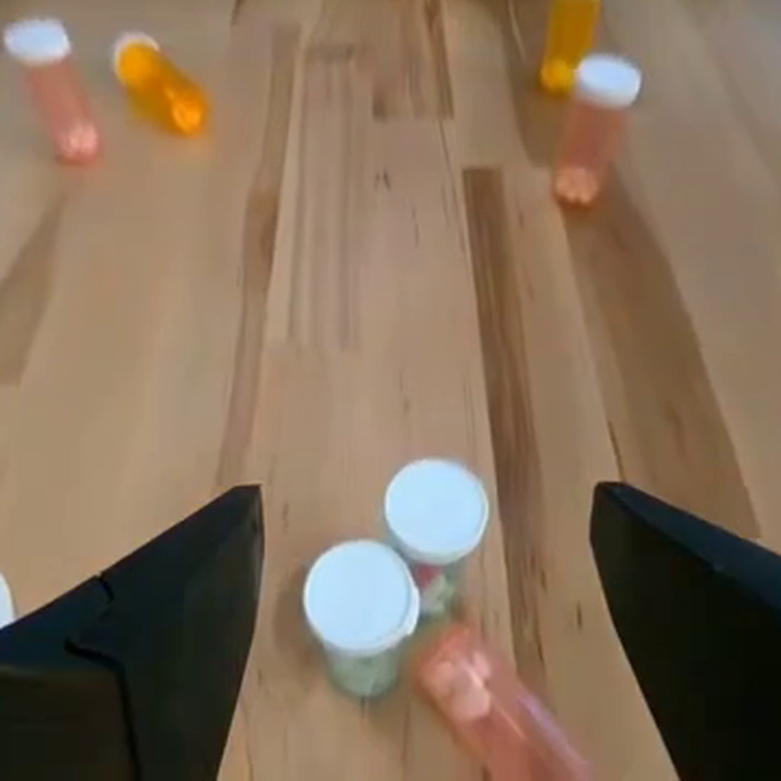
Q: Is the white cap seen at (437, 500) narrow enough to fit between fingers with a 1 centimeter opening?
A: no
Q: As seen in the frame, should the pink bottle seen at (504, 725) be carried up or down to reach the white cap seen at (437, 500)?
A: up
